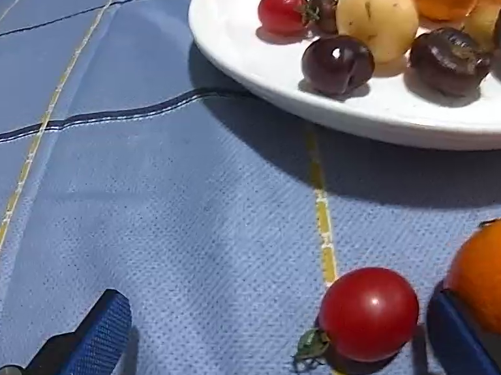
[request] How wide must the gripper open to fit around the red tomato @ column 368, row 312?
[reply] 2.8 centimeters.
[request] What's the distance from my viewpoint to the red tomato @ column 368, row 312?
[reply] 10.7 centimeters.
